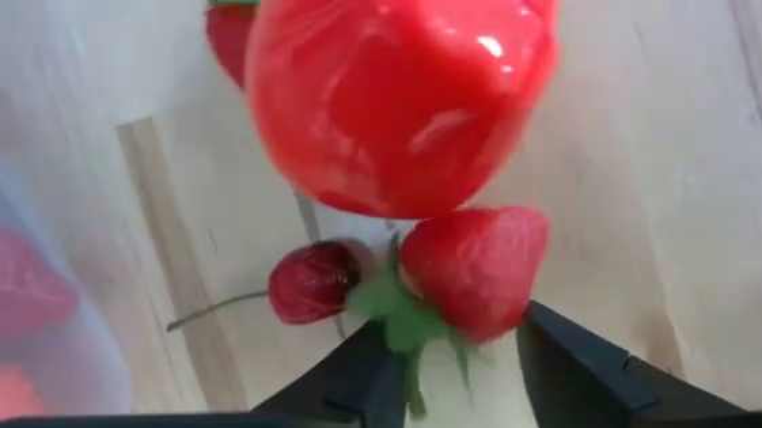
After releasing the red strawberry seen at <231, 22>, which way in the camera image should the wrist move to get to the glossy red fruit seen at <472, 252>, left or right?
right
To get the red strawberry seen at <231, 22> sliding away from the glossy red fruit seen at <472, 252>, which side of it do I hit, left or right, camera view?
right
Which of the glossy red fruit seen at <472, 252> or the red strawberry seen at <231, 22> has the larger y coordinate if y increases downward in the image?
the glossy red fruit
